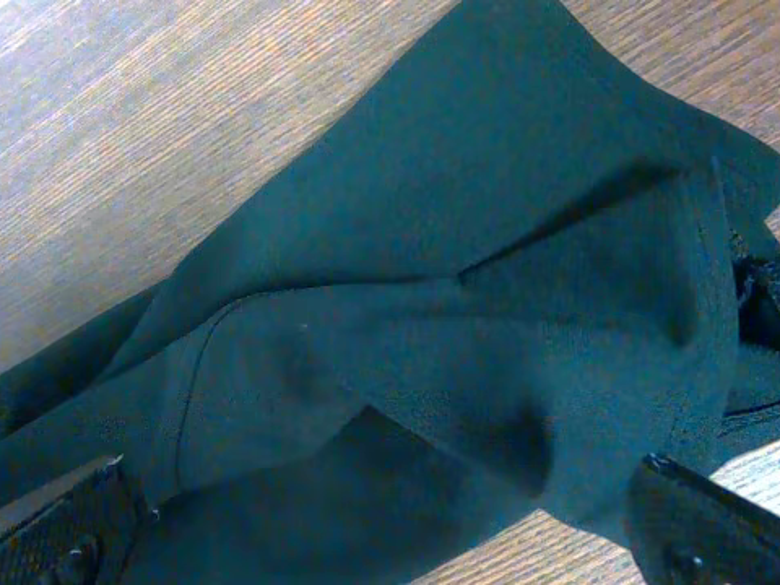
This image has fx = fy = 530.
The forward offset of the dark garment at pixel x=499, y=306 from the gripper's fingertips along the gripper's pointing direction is 7.5 cm.
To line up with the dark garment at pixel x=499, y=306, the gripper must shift right.
